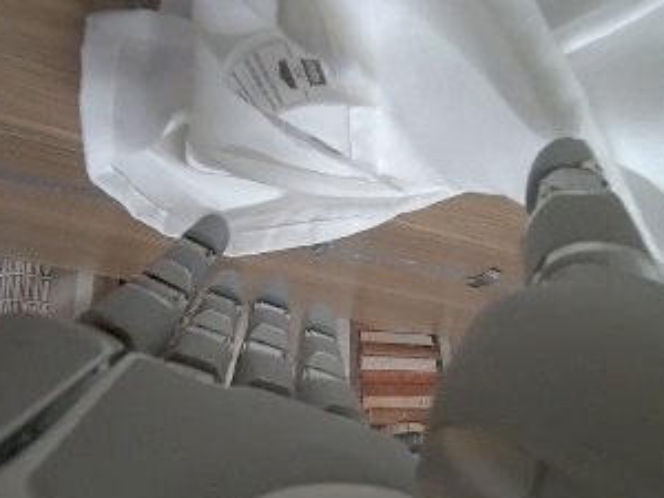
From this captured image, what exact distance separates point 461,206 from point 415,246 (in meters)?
0.083

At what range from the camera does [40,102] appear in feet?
0.868

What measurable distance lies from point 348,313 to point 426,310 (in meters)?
0.109

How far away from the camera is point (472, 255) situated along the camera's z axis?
42.3 centimetres

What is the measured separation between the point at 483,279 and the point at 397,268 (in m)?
0.087

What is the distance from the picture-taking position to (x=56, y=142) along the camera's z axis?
0.990 feet

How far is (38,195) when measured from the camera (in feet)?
1.263

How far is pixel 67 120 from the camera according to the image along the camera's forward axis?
0.277 meters

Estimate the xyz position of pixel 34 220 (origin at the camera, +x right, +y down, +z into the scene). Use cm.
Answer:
(-26.1, -2.3, 43.4)

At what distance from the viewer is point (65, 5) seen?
0.651ft

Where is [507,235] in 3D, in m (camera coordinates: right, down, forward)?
(0.134, -0.009, 0.374)

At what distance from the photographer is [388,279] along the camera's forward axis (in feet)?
1.681

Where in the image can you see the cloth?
(567, 12)

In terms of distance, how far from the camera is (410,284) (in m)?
0.521
